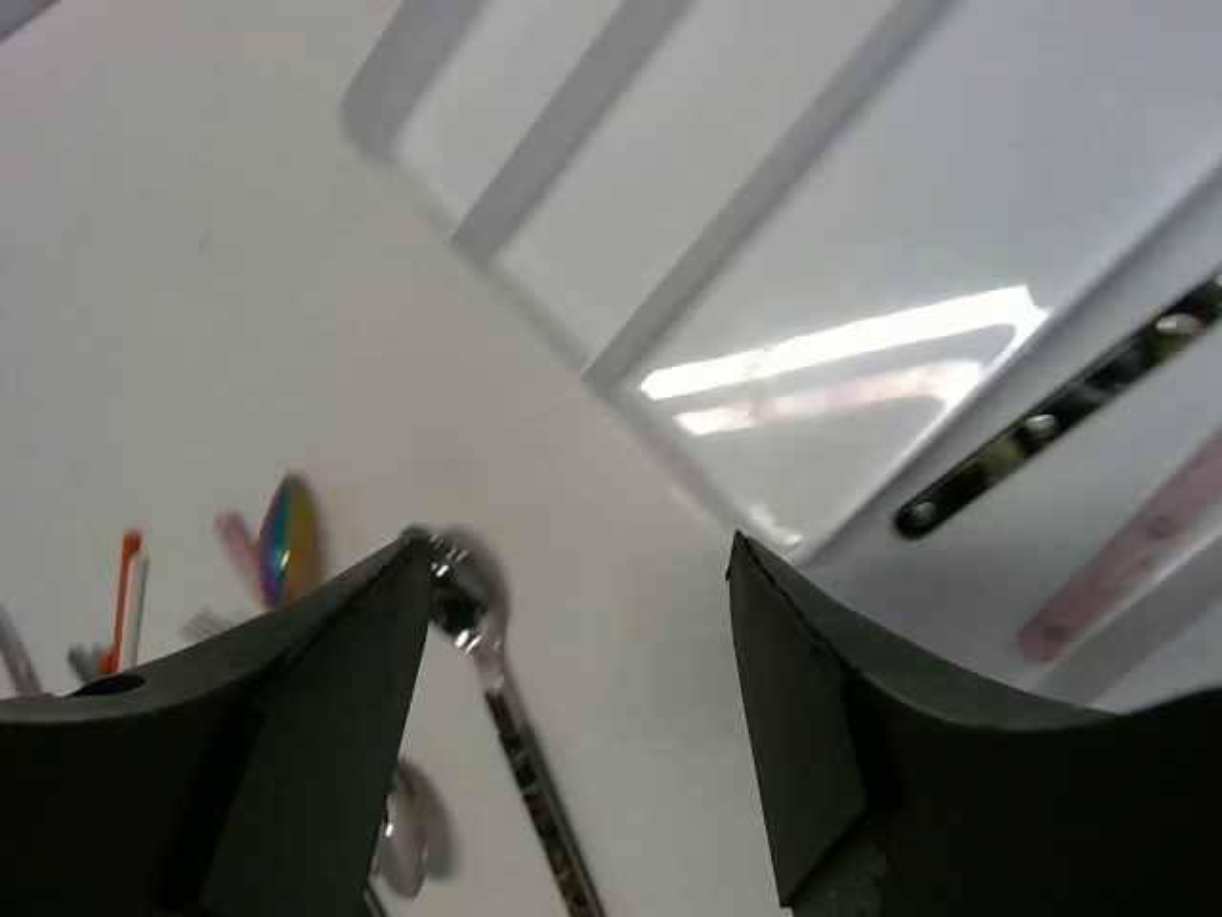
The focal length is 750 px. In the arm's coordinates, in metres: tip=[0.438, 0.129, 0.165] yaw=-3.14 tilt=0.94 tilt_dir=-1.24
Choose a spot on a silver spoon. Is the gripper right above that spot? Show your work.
Silver spoon: at (468, 591)
Spot straight below the gripper: (752, 506)
Error right in the picture ≈ -0.118 m
Error up in the picture ≈ -0.040 m
Picture right, in the arm's axes = (cos(yaw), sin(yaw)) = (cos(-3.14), sin(-3.14)) = (-1.000, -0.002)
Picture up, in the arm's axes = (-sin(yaw), cos(yaw)) = (0.002, -1.000)
Move = error right × picture right + error up × picture up = -0.118 × (-1.000, -0.002) + (-0.040) × (0.002, -1.000) = (0.118, 0.040) m
Goal = tip + move = (0.438, 0.129) + (0.118, 0.040) = (0.556, 0.169) m
Length of the move = √(0.118² + 0.040²) = 0.125 m
Lined up (within 0.02 m)? 0.125 ≥ 0.02, so no
